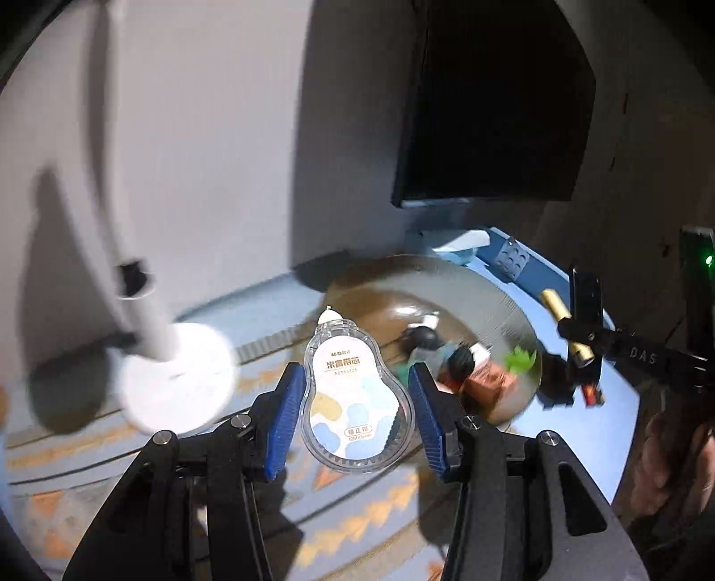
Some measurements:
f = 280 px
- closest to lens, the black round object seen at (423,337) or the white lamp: white lamp
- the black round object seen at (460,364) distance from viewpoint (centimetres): 28.5
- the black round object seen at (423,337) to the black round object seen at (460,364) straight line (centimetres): 6.0
